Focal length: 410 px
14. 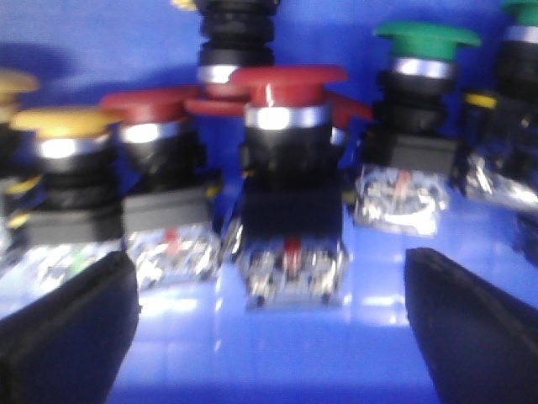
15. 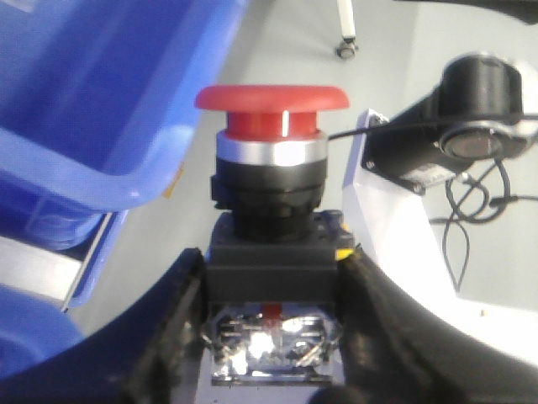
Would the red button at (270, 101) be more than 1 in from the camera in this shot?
Yes

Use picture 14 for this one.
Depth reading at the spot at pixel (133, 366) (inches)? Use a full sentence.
The range from the camera to the spot at pixel (133, 366) is 8 in.

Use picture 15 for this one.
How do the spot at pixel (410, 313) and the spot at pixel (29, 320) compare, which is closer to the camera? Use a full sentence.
Between the spot at pixel (410, 313) and the spot at pixel (29, 320), the one that comes first in depth is the spot at pixel (410, 313).

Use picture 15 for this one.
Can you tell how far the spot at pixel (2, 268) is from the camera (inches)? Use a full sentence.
Relative to the camera, the spot at pixel (2, 268) sits at a depth of 10 in.

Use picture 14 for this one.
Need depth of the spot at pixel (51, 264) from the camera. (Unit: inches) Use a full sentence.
The picture puts the spot at pixel (51, 264) at a depth of 6 in.

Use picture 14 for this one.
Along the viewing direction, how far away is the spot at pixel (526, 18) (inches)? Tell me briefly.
The depth of the spot at pixel (526, 18) is 6 in.

